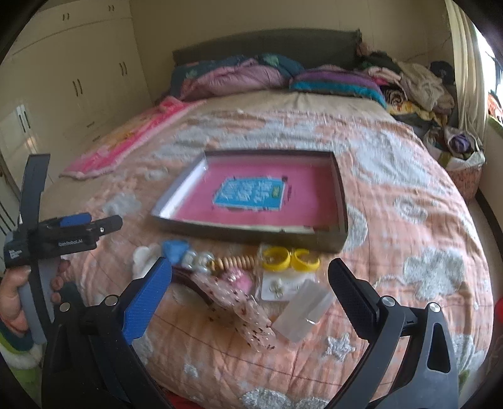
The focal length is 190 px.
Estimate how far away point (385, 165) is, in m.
0.377
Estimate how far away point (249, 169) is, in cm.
41.8
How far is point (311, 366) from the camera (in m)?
0.146
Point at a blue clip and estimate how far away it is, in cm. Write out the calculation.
Location: (174, 249)
Opposite edges: (162, 242), (184, 256)
Apparent size = √((184 - 162)² + (256 - 242)²) = 26 px
Real size ≈ 3.5 cm
Depth = focal length · real size / apparent size = 190 · 3.5 / 26 = 25.6 cm
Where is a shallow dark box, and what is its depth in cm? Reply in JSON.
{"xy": [339, 201], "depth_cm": 27.9}
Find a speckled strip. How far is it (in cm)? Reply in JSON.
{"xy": [248, 318], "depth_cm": 16.5}
